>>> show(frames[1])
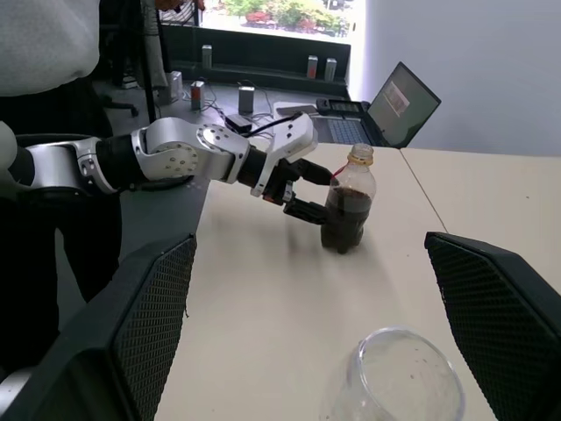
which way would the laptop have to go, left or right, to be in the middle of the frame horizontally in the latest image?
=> Left.
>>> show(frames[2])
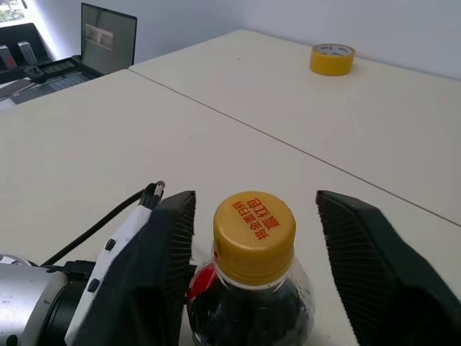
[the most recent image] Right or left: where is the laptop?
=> Left.
